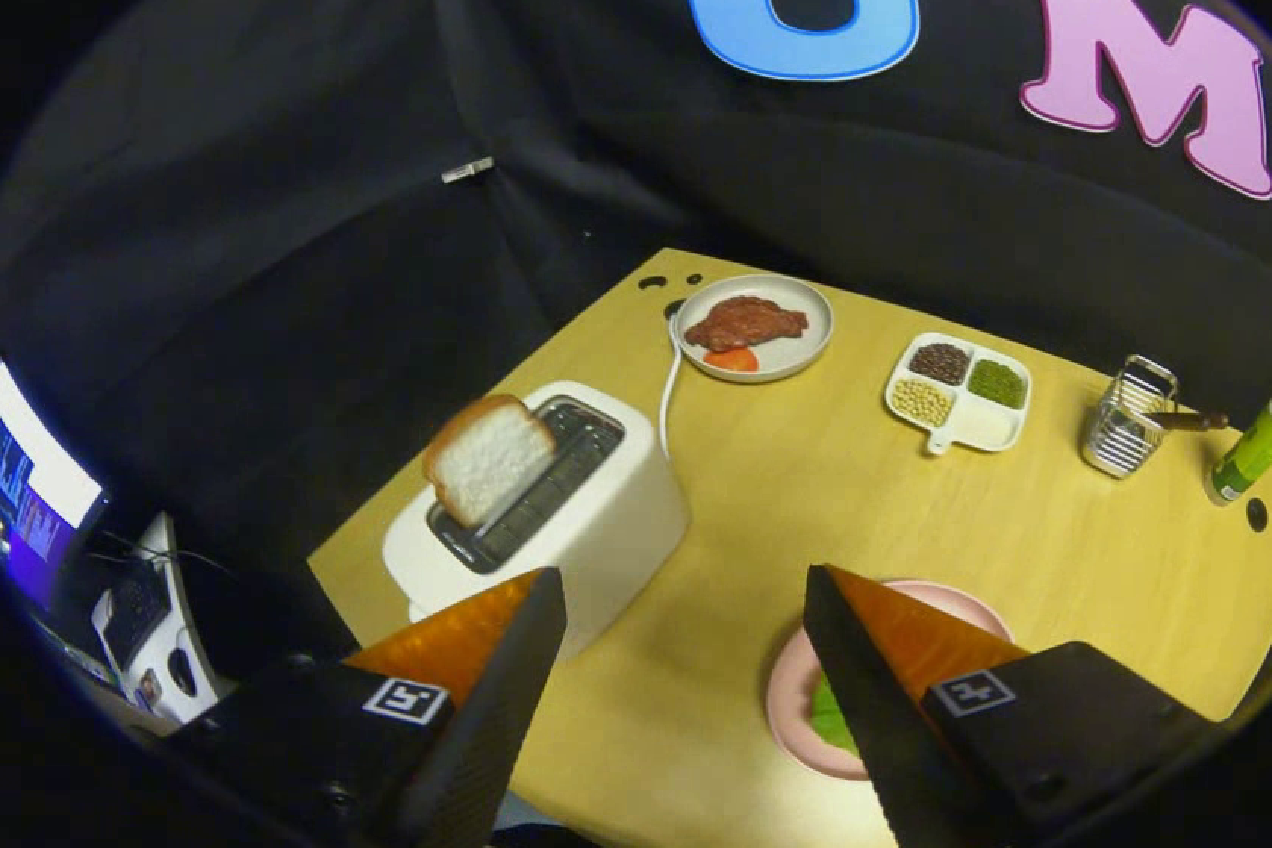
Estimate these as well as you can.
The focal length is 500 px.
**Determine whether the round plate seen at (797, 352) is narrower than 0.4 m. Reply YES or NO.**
YES.

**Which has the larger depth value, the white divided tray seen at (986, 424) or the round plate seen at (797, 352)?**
Probably the round plate.

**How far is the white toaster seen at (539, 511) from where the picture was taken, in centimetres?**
Close to 29.0 cm.

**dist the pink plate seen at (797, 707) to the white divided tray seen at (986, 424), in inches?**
It's about 14.4 in.

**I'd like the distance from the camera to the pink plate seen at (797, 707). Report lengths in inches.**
Around 11.4 in.

